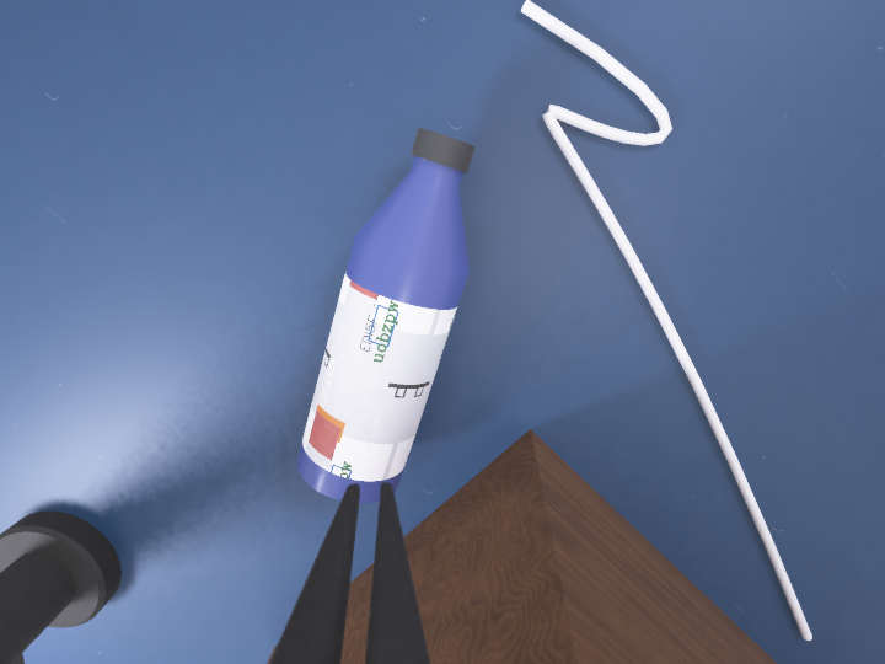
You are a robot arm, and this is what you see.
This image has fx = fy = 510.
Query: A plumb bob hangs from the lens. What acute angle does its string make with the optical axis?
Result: 17°
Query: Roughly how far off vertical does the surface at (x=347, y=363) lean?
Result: 63°
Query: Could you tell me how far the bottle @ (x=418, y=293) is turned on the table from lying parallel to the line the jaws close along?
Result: 72°
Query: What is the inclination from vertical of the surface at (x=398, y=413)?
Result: 52°
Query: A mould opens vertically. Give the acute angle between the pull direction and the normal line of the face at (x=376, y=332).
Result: 6°
